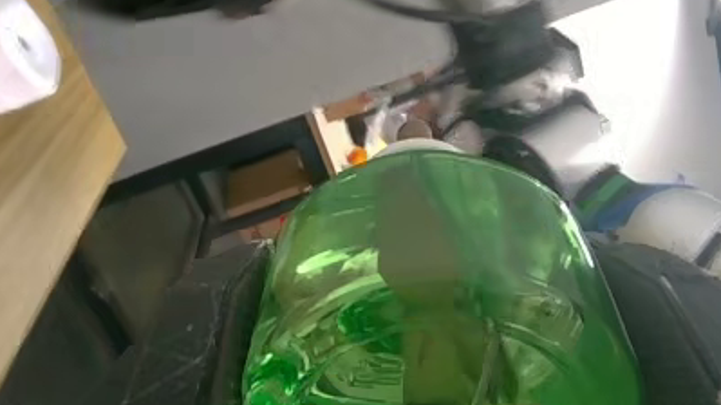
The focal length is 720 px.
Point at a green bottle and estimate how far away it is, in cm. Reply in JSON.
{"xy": [441, 386], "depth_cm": 7.5}
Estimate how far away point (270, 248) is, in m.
0.092
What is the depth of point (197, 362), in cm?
6.8
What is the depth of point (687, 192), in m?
0.364
